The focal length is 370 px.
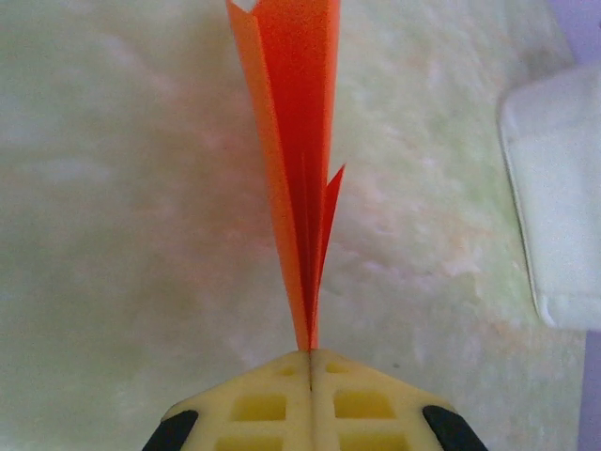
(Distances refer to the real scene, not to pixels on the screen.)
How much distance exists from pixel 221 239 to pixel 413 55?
0.214m

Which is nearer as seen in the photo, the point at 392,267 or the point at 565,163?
the point at 392,267

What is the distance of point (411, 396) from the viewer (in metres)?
0.068

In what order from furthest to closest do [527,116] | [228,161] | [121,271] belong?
1. [527,116]
2. [228,161]
3. [121,271]

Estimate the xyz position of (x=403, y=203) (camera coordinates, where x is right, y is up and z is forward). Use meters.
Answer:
(0.071, 0.016, 0.258)

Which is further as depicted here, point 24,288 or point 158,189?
point 158,189

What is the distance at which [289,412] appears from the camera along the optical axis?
6.5cm

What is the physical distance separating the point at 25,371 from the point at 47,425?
0.068 feet

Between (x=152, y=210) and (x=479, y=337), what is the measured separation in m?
0.280

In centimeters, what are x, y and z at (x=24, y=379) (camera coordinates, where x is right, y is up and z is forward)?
(-9.6, -5.3, 12.5)

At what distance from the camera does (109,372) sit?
5.54 inches

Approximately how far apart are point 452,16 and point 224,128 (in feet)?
0.856

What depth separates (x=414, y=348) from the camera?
25.3cm

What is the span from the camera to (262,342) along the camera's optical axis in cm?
18.2

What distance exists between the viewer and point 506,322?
337 mm

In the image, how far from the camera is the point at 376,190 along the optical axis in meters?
0.242

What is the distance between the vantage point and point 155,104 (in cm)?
16.0
